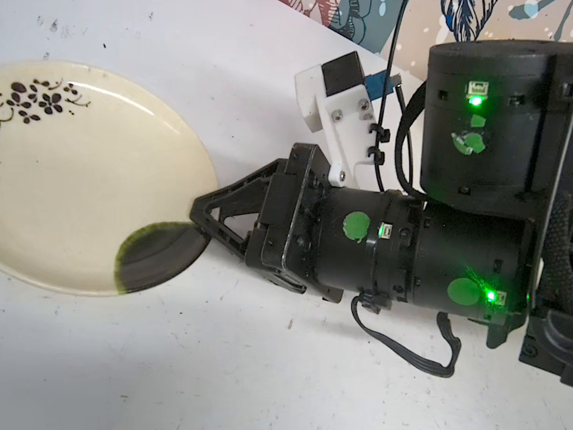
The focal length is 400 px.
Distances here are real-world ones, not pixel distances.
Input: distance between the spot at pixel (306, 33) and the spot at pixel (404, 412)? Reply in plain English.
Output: 17.0 inches or so.
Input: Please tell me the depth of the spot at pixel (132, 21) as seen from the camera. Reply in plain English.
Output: It's about 15.2 inches away.
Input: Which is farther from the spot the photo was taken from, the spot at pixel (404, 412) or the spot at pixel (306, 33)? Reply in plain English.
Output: Probably the spot at pixel (306, 33).
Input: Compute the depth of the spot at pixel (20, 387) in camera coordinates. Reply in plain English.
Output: 7.8 inches or so.
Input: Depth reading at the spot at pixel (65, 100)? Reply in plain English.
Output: Roughly 11.6 inches.
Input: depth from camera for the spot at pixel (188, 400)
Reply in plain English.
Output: That's 8.8 inches.
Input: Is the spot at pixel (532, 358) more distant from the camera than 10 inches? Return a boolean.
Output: false
